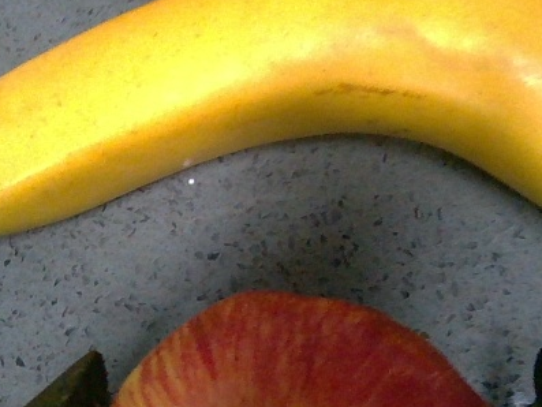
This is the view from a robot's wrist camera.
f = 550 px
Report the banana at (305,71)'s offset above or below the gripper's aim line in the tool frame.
4.3 centimeters up
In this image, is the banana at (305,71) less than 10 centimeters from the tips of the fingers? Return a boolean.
True
